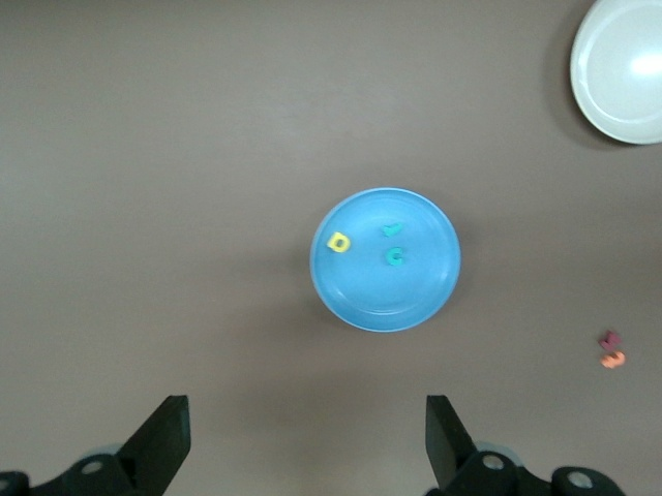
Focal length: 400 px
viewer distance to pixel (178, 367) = 59cm
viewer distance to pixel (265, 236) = 55cm
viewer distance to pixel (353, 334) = 58cm
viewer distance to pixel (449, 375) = 59cm
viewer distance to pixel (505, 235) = 55cm
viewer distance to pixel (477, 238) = 55cm
